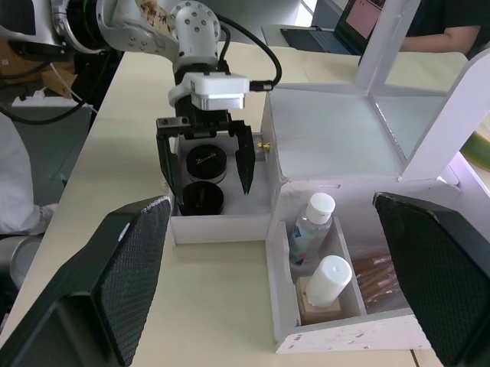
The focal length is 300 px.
Prompt: Along the viewing direction, how far away is the bottles located at x=308, y=235?
a) 28.4 centimetres b) 13.5 centimetres c) 3.1 centimetres d) 6.4 centimetres
Response: a

Prompt: To grasp the bottles located at x=308, y=235, what opening width is needed?
a) 4.4 centimetres b) 3.1 centimetres
Response: b

